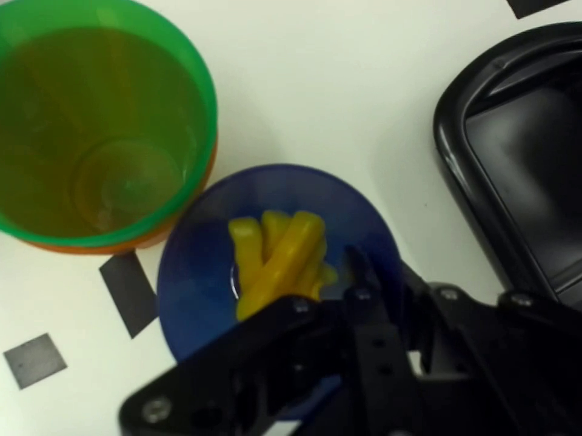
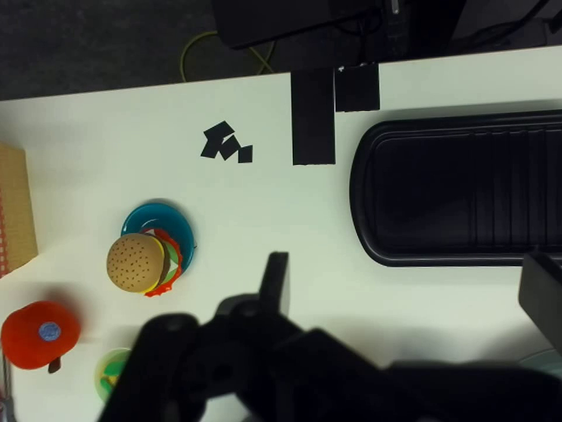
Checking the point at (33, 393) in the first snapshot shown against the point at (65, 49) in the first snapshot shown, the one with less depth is the point at (65, 49) in the first snapshot shown.
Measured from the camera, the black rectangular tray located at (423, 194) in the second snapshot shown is 450 millimeters away.
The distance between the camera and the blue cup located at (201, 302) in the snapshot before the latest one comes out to 158 millimeters.
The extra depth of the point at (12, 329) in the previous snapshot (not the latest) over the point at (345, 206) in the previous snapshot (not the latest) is 30 millimeters.
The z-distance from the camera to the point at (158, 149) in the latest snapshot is 534 millimeters.
